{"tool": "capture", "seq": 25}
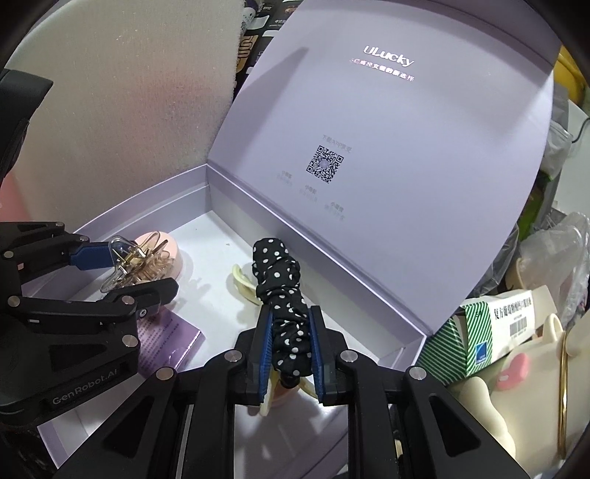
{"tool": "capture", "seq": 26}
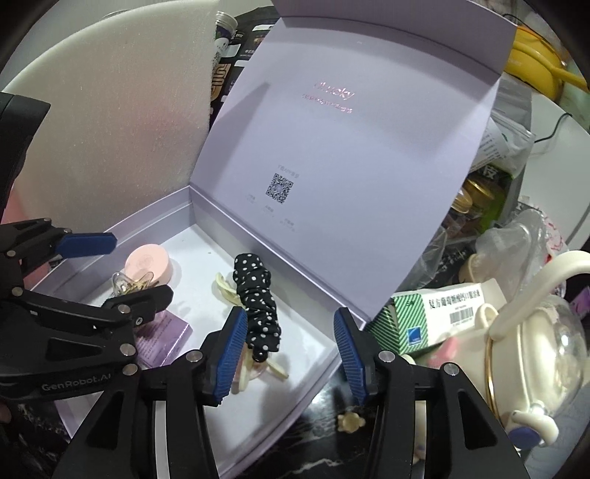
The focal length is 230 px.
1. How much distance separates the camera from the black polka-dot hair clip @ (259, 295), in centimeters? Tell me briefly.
Somewhere near 15.5 centimeters.
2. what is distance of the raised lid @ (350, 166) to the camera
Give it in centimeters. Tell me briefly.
13.9 centimeters from the camera.
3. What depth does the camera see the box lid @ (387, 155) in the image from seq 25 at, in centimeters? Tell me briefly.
It's about 10.6 centimeters away.
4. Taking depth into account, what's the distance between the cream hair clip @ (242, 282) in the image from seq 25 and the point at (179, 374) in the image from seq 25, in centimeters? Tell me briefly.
It comes to 10.1 centimeters.
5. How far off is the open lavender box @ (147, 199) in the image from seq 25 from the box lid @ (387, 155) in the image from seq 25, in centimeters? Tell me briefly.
Straight line: 18.2 centimeters.
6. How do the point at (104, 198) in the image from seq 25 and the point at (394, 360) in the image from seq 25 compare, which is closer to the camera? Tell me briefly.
The closer one is the point at (394, 360) in the image from seq 25.
